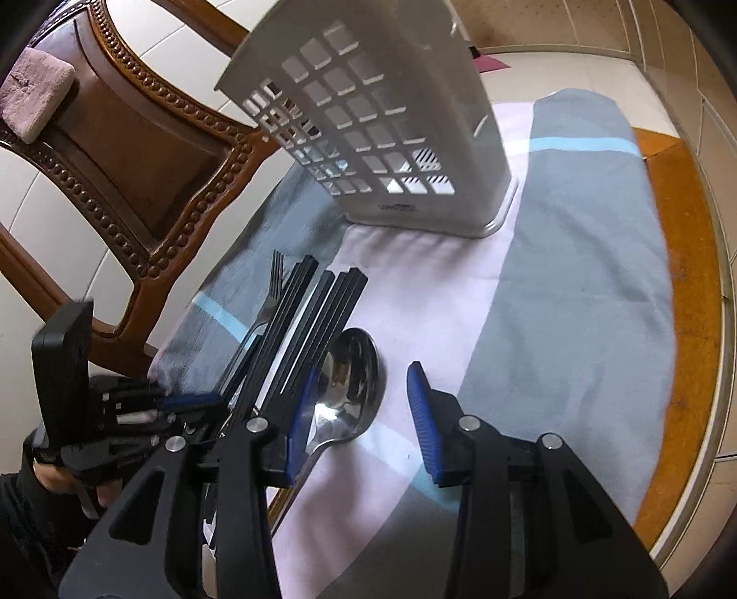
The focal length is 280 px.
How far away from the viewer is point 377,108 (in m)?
0.108

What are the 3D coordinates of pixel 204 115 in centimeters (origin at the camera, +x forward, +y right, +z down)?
(22.3, -17.4, -19.9)

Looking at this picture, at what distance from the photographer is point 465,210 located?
14.3 centimetres

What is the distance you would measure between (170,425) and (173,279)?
0.154 m

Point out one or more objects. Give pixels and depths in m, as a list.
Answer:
- shiny steel spoon (345,383): 0.142 m

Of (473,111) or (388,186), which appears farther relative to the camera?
(388,186)

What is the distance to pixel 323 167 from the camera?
0.181 m

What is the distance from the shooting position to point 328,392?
145 millimetres

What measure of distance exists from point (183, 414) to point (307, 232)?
0.641 ft

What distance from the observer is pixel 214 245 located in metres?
0.300

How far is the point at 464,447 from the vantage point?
2.84 inches

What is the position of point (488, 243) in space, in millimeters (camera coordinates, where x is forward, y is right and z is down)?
(147, 69, -31)

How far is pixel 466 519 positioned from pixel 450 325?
0.099 meters

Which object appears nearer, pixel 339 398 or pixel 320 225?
pixel 339 398

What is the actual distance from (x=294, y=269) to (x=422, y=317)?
0.132m

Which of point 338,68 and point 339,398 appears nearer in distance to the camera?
point 338,68

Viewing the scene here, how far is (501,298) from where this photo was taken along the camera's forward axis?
0.412 feet

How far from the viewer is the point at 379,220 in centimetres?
20.6
